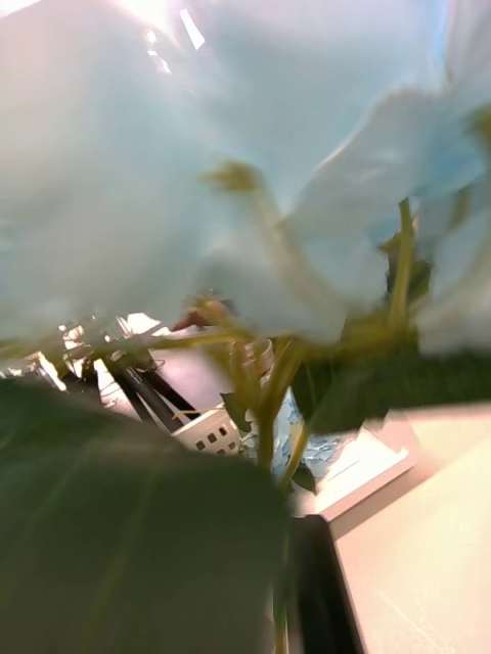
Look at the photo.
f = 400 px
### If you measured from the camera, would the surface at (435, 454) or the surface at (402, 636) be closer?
surface at (402, 636)

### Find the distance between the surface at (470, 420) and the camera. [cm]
59.5

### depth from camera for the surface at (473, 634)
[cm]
37.4

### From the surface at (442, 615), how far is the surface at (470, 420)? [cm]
28.6

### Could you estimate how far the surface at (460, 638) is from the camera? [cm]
37.5

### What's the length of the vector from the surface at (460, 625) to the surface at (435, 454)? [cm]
22.7

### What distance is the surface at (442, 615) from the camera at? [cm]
39.6

